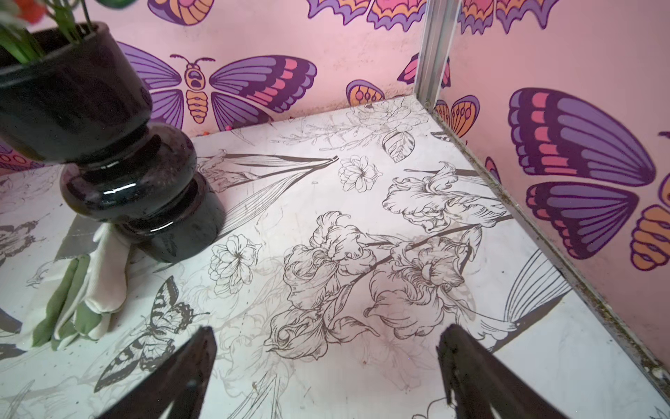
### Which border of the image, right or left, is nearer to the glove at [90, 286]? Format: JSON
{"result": "left"}

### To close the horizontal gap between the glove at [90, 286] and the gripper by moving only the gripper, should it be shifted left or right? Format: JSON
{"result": "left"}

